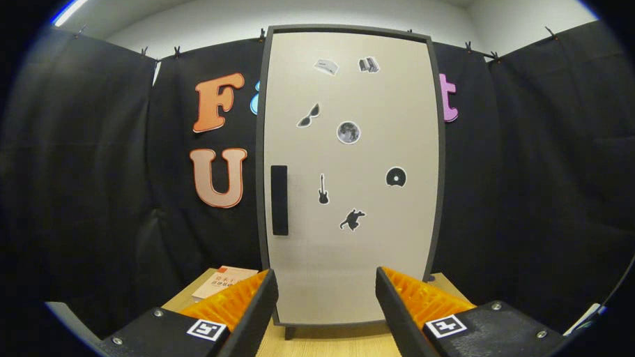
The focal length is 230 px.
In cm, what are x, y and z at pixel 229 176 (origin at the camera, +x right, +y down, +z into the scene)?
(-38.4, -0.8, 94.8)

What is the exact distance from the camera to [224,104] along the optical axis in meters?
0.933

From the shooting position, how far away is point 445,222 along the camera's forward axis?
990 mm

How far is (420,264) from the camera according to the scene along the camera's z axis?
415 millimetres

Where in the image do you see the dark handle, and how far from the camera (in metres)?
(279, 201), 0.392 metres

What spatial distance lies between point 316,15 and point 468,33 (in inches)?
38.43

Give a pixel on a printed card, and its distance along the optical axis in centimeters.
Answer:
(224, 280), 66.6 centimeters

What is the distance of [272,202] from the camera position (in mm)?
393

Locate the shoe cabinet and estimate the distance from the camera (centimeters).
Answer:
(353,174), 40.2 centimeters

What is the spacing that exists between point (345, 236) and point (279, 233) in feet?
0.399

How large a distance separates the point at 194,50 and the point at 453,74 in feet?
4.629

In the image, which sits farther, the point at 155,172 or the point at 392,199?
the point at 155,172

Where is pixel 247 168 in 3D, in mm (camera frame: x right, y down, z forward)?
(-300, -49, 940)

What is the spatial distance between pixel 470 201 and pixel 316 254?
37.50 inches

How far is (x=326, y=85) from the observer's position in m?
0.390

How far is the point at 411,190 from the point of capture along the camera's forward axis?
1.316ft

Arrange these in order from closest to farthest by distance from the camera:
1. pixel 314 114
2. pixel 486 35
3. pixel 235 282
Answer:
pixel 314 114 < pixel 235 282 < pixel 486 35

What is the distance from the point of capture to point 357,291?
1.409 ft

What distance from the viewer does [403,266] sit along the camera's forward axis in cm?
41.7

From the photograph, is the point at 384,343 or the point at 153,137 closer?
the point at 384,343
